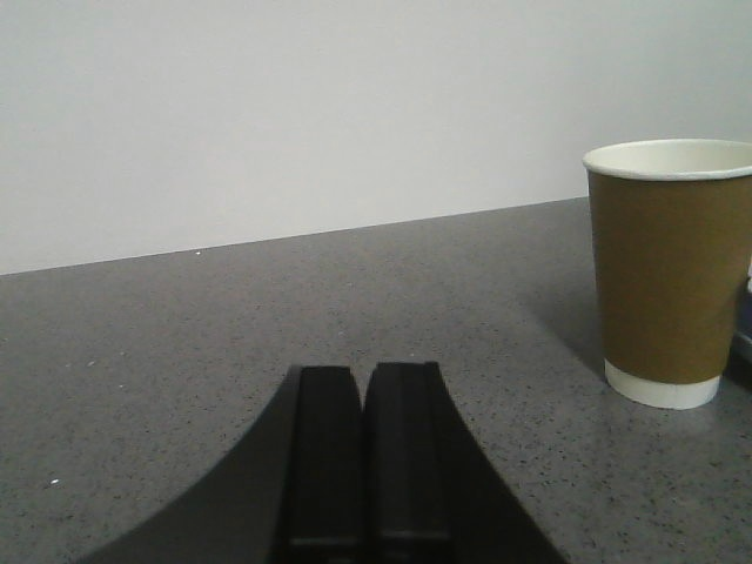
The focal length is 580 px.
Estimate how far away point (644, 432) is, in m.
0.301
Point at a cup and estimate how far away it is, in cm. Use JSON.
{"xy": [670, 270], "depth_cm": 28.4}
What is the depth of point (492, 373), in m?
0.366
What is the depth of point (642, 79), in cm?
68.9
